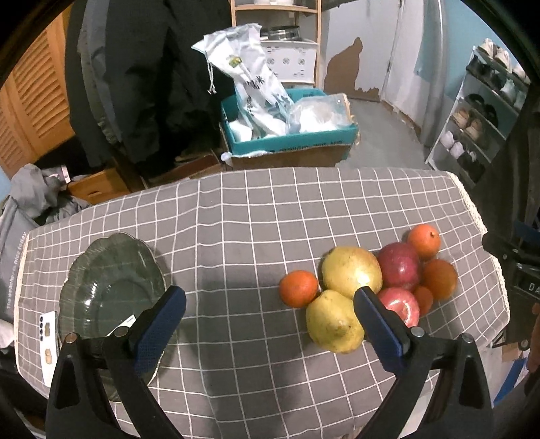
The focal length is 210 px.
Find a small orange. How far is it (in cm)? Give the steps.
Location: (299, 287)
Endpoints: (284, 302), (312, 274)
Size in pixels = √((312 − 284)² + (302 − 274)²) = 40 px
Actual size ≈ 4.7 cm
Distance = focal length × actual size ÷ size in pixels = 210 × 4.7 ÷ 40 = 24.7 cm
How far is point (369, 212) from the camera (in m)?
0.33
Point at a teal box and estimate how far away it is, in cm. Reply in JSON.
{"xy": [344, 136], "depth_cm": 50.2}
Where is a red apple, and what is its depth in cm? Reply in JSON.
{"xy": [400, 301], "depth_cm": 18.9}
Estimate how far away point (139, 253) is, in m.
0.24
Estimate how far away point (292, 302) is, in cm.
22.5
